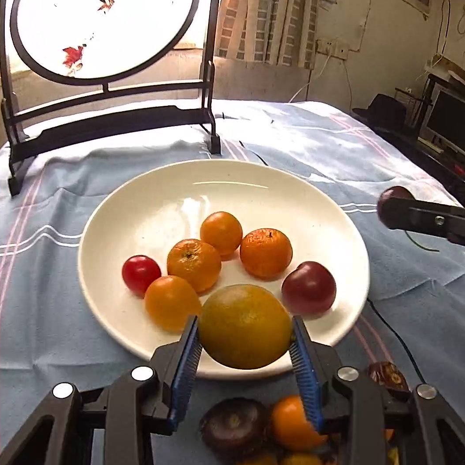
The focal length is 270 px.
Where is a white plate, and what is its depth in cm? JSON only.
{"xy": [163, 206], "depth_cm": 27.9}
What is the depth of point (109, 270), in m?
0.207
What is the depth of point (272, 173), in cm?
31.2
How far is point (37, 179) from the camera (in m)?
0.313
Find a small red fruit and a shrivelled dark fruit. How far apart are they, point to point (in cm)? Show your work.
Small red fruit: pixel (141, 270), depth ~ 18.9 cm
Shrivelled dark fruit: pixel (233, 428), depth ~ 12.9 cm
Gap across the image ~ 11.1 cm
Depth gap = 18.9 - 12.9 = 6.0 cm
Total distance = sqrt(gap across the image**2 + depth gap**2) = sqrt(11.1**2 + 6.0**2) = 12.6 cm
